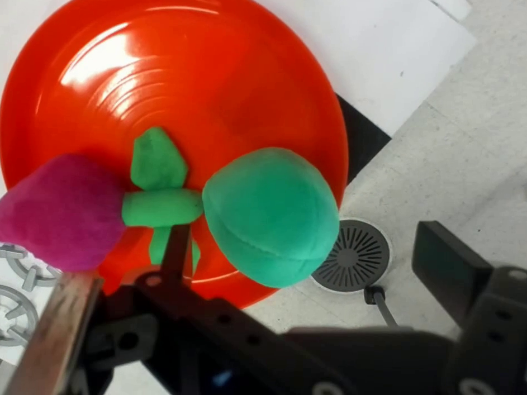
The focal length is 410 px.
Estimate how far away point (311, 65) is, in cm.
19.1
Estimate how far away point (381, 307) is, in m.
1.080
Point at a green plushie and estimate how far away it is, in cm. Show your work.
Pixel: (267, 195)
Endpoints: (235, 159), (311, 273)
Apparent size = √((311 − 235)² + (273 − 159)²) = 137 px
Physical size ≈ 6.3 cm
Depth = focal length × physical size ÷ apparent size = 410 × 6.3 ÷ 137 = 18.9 cm
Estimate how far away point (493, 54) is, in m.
0.931
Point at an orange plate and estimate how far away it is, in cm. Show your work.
Pixel: (183, 61)
Endpoints: (6, 84), (336, 100)
Apparent size = √((336 − 6)² + (100 − 84)²) = 330 px
Physical size ≈ 16.5 cm
Depth = focal length × physical size ÷ apparent size = 410 × 16.5 ÷ 330 = 20.5 cm
